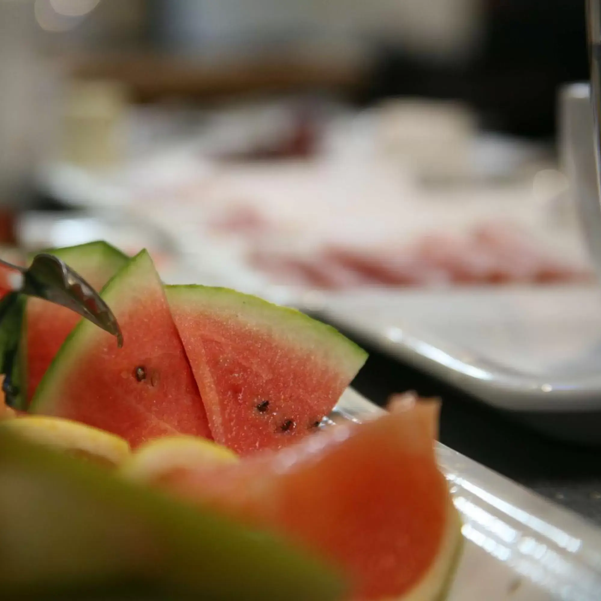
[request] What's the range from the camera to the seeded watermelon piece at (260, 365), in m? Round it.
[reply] Around 0.51 m.
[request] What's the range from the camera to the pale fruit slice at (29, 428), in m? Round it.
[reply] Around 0.44 m.
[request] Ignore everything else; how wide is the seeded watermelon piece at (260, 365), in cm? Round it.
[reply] Around 7 cm.
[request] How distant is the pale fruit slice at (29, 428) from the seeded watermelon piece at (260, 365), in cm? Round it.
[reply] Around 11 cm.
